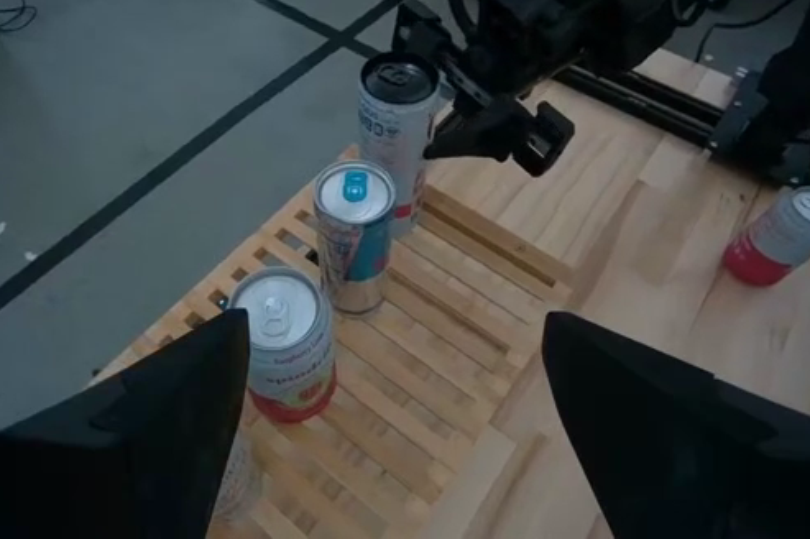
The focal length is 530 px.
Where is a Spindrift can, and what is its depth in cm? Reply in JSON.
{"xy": [400, 104], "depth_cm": 35.1}
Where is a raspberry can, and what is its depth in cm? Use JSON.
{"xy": [802, 224], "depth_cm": 55.7}
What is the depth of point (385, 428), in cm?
38.4
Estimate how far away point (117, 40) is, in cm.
220.2
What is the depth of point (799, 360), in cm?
59.4
